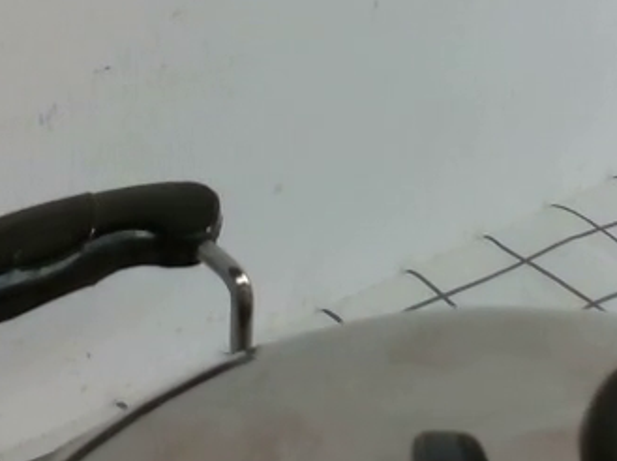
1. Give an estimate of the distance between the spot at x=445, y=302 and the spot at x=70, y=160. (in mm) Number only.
181
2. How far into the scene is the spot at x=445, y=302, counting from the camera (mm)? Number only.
478
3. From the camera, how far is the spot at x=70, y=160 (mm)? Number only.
370
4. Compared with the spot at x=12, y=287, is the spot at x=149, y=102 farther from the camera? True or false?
true
